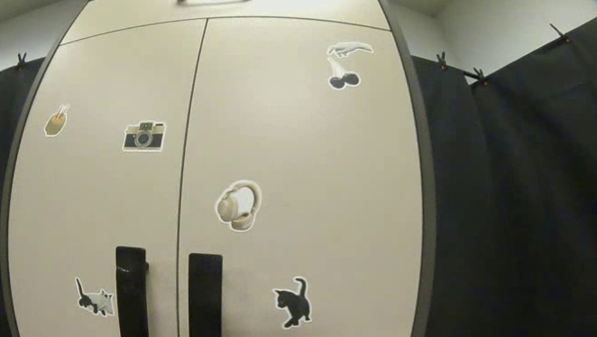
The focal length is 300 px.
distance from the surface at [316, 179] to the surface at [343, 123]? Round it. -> 8 cm.
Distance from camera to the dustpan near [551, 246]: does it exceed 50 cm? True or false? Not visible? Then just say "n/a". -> n/a
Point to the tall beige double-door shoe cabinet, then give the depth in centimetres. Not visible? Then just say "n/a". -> [299, 179], 30 cm
